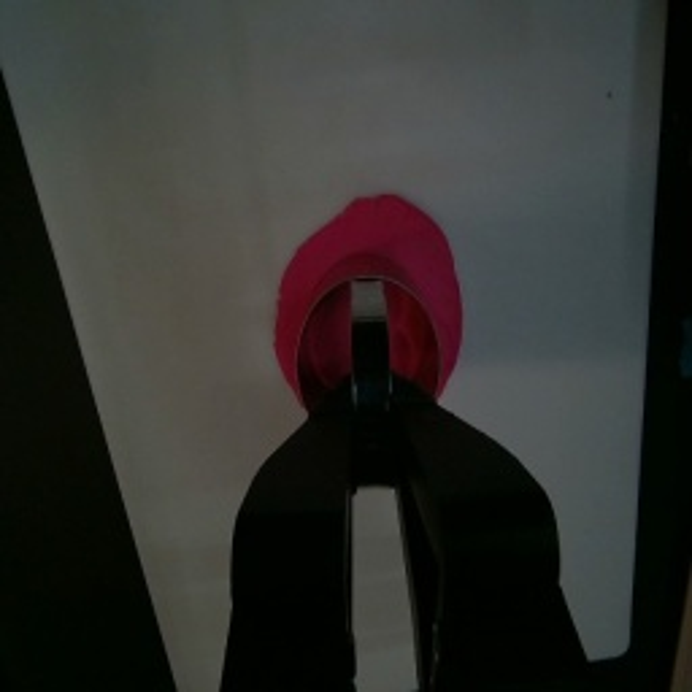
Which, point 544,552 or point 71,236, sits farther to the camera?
point 71,236

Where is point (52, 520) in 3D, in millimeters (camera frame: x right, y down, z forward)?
(-155, 69, 224)

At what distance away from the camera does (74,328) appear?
0.202 meters

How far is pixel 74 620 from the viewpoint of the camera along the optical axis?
9.37 inches

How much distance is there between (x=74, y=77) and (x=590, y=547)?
0.308 metres

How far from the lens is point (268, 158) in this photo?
186 millimetres

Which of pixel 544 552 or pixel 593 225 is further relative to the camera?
pixel 593 225

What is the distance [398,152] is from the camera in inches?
7.36

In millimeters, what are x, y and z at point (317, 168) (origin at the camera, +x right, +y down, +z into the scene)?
(-12, -59, 188)

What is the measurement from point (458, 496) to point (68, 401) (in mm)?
207

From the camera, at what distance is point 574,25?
6.97 inches

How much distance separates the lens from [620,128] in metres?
0.186

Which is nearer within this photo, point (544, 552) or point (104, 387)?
point (544, 552)

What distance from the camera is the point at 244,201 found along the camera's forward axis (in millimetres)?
190

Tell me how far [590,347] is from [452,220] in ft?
0.282

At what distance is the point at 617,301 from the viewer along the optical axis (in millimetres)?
204

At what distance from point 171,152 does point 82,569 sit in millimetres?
176

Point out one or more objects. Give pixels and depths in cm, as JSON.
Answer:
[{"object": "white board", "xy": [193, 166], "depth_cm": 18.6}]
